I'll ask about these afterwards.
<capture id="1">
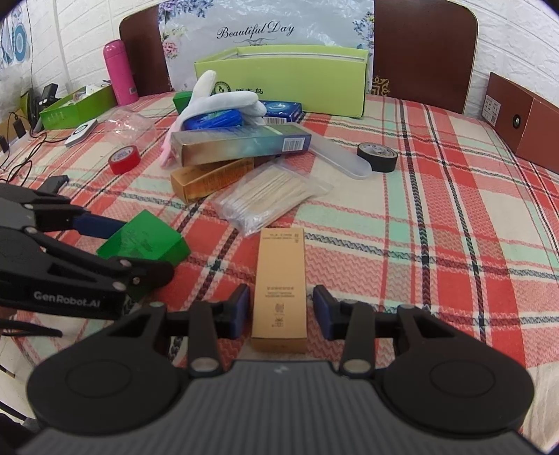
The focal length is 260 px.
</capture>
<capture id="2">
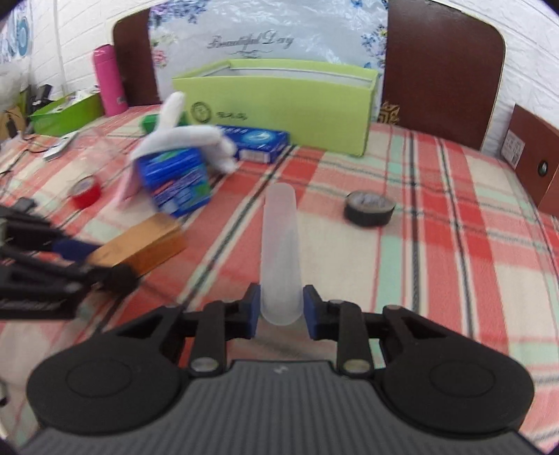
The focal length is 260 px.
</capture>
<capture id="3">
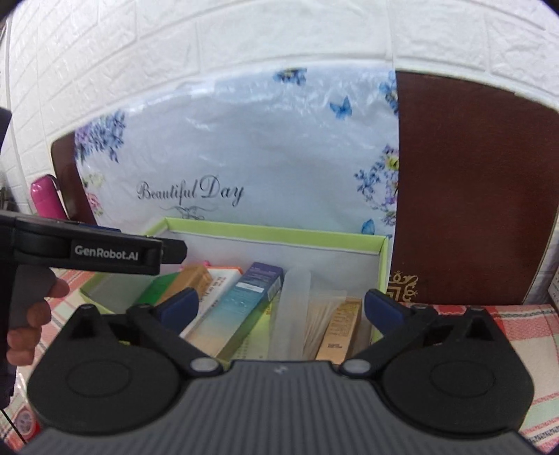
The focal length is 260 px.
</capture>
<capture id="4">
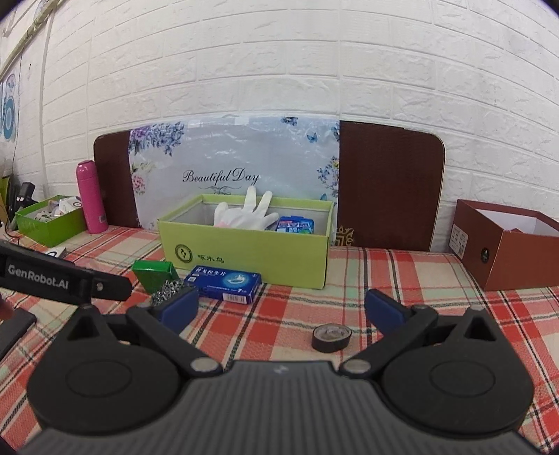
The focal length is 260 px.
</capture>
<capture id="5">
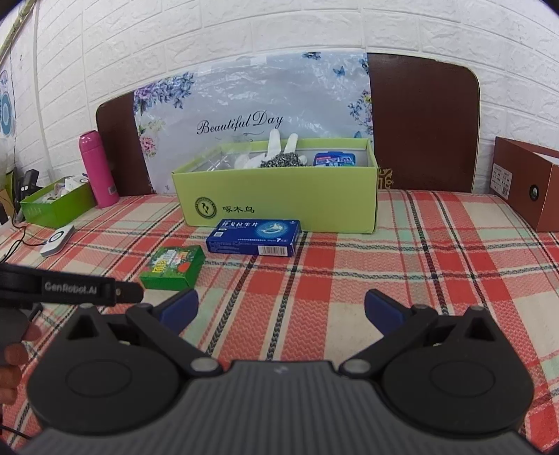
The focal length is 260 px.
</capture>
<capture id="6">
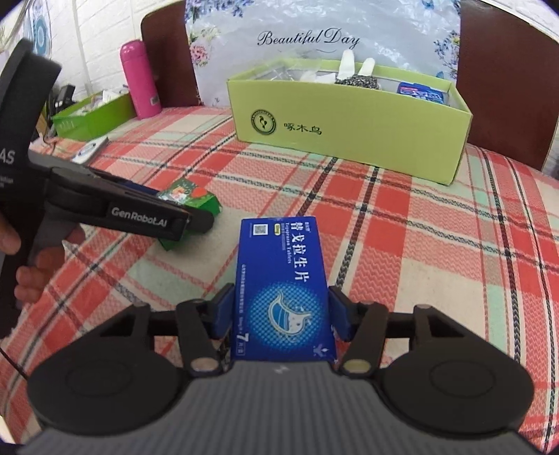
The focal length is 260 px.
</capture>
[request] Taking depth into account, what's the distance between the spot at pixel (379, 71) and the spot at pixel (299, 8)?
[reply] 161mm
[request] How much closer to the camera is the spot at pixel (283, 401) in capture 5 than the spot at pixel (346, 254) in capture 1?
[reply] 147mm
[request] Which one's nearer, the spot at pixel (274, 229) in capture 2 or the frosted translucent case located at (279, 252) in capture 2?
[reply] The frosted translucent case located at (279, 252) in capture 2
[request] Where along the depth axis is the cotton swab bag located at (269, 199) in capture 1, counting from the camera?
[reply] 221mm
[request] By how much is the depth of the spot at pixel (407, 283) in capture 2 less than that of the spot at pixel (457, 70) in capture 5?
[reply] 132mm
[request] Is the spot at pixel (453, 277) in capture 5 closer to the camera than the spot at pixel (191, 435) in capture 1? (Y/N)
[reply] N
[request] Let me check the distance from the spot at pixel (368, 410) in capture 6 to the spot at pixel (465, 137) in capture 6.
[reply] 257mm
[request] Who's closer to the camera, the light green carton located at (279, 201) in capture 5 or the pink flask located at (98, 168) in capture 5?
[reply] The light green carton
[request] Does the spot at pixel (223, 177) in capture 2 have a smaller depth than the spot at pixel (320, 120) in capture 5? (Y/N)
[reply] Y
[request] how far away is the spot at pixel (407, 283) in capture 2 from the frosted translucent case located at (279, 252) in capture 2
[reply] 102mm
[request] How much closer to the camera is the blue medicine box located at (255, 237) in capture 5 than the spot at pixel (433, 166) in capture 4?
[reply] 123mm
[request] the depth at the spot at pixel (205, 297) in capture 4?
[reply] 354mm
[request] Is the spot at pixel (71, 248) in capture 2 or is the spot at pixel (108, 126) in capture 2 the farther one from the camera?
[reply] The spot at pixel (108, 126) in capture 2
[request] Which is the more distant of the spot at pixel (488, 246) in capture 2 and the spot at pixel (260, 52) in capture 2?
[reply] The spot at pixel (260, 52) in capture 2
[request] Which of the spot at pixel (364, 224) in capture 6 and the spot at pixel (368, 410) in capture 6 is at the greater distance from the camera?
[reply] The spot at pixel (364, 224) in capture 6
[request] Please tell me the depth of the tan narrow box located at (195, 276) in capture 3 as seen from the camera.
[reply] 266mm
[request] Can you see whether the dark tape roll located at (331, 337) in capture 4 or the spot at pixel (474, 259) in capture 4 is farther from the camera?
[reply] The spot at pixel (474, 259) in capture 4
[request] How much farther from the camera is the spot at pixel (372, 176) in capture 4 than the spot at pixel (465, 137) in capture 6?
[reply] 265mm
